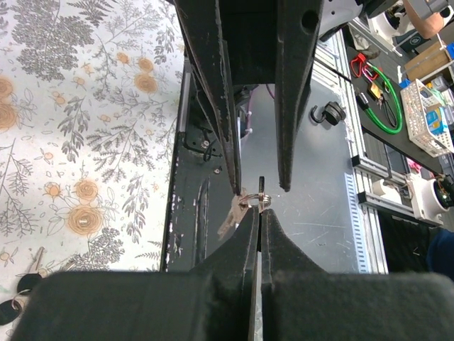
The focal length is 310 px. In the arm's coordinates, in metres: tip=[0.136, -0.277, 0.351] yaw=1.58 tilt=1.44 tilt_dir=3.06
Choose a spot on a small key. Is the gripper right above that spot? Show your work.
Small key: pixel (6, 312)
Going straight down, the gripper lands at: (102, 298)
Gap right in the image ≈ -0.090 m
Gap up in the image ≈ -0.023 m
Image right, in the arm's axes = (cos(yaw), sin(yaw)) = (cos(1.58), sin(1.58)) = (-0.009, 1.000)
Image up, in the arm's axes = (-sin(yaw), cos(yaw)) = (-1.000, -0.009)
Move = gap right × image right + gap up × image up = -0.090 × (-0.009, 1.000) + (-0.023) × (-1.000, -0.009) = (0.024, -0.090) m
Goal = tip + move = (0.136, -0.277) + (0.024, -0.090) = (0.160, -0.367) m
Length of the move = √(0.024² + (-0.090)²) = 0.093 m
Lined up (within 0.02 m)? 0.093 ≥ 0.02, so no
